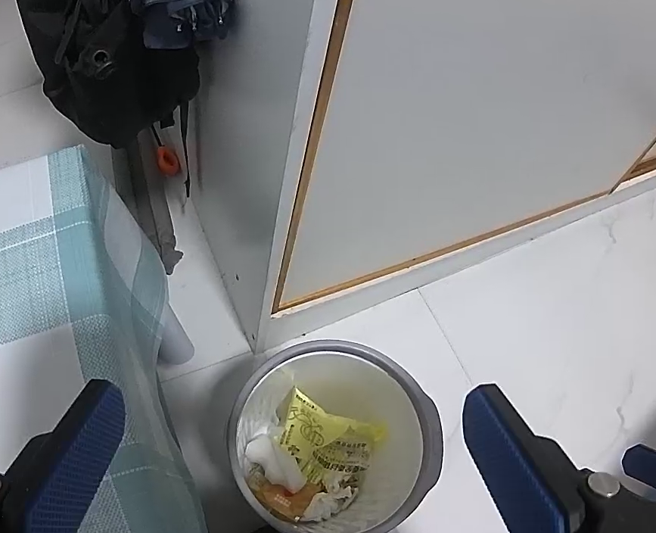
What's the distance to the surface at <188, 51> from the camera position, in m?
0.388 m or so.
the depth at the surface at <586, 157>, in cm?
Maybe 62.9 cm.
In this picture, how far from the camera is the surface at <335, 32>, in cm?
That's 25.8 cm.
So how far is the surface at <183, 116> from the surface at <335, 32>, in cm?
Best guess: 36.8 cm.
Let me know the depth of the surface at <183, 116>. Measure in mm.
567 mm from the camera.
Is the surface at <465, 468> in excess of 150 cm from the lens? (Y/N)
N
